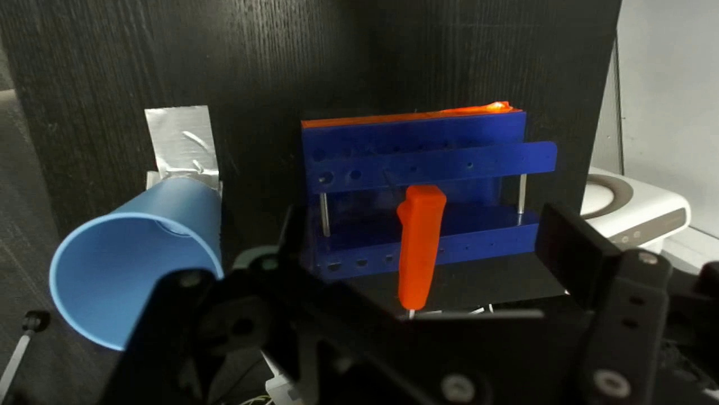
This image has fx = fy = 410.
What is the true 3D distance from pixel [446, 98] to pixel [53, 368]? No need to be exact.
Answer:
47 centimetres
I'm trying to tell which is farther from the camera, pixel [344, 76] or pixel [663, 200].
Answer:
pixel [663, 200]
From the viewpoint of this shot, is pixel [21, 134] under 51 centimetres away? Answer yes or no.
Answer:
yes
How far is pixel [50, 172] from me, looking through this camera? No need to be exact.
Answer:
35 centimetres
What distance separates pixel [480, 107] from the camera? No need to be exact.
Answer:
40 centimetres
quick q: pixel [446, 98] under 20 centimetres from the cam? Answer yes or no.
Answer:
no
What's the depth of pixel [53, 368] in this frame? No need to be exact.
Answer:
41 centimetres
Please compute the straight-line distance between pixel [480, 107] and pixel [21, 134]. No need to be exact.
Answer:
40 centimetres
